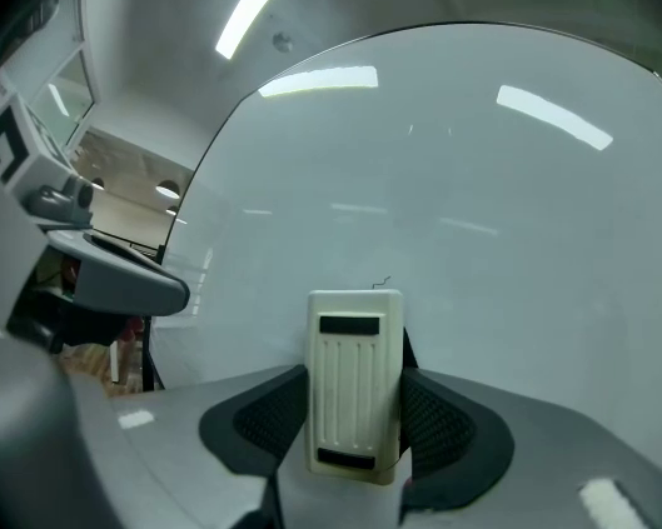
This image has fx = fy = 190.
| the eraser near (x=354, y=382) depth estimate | 8.4 cm |
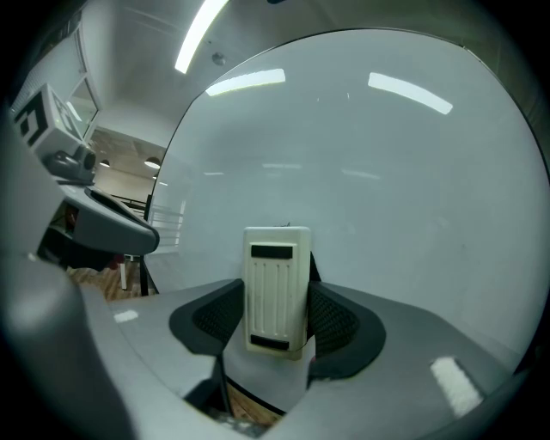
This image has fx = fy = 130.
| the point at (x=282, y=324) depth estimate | 8.0 cm |
